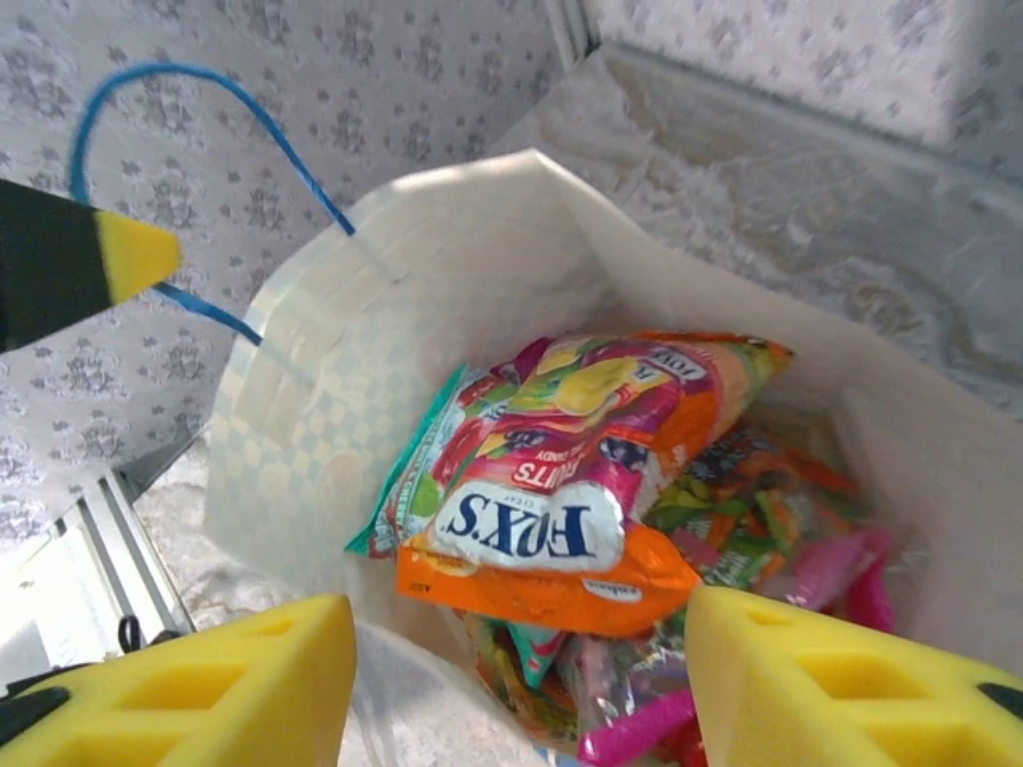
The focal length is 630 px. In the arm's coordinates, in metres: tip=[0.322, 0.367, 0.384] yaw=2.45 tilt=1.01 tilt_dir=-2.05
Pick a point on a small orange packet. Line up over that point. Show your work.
Small orange packet: at (619, 600)
Spot straight below the gripper: (659, 692)
Gap right in the picture ≈ -0.009 m
Gap up in the picture ≈ 0.029 m
Picture right, in the arm's axes = (cos(yaw), sin(yaw)) = (cos(2.45), sin(2.45)) = (-0.770, 0.638)
Picture up, in the arm's axes = (-sin(yaw), cos(yaw)) = (-0.638, -0.770)
Move = gap right · picture right + gap up · picture up = -0.009 · (-0.770, 0.638) + 0.029 · (-0.638, -0.770) = (-0.012, -0.028) m
Goal = tip + move = (0.322, 0.367) + (-0.012, -0.028) = (0.310, 0.339) m
Distance to move = √((-0.012)² + (-0.028)²) = 0.030 m
Lined up already (within 0.02 m)? 0.030 ≥ 0.02, so no
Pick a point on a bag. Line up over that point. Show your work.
Bag: at (477, 259)
Spot straight below the gripper: (659, 692)
Gap right in the picture ≈ -0.068 m
Gap up in the picture ≈ 0.214 m
Picture right, in the arm's axes = (cos(yaw), sin(yaw)) = (cos(2.45), sin(2.45)) = (-0.770, 0.638)
Picture up, in the arm's axes = (-sin(yaw), cos(yaw)) = (-0.638, -0.770)
Move = gap right · picture right + gap up · picture up = -0.068 · (-0.770, 0.638) + 0.214 · (-0.638, -0.770) = (-0.084, -0.208) m
Goal = tip + move = (0.322, 0.367) + (-0.084, -0.208) = (0.238, 0.159) m
Distance to move = √((-0.084)² + (-0.208)²) = 0.224 m
Lined up already (within 0.02 m)? 0.224 ≥ 0.02, so no
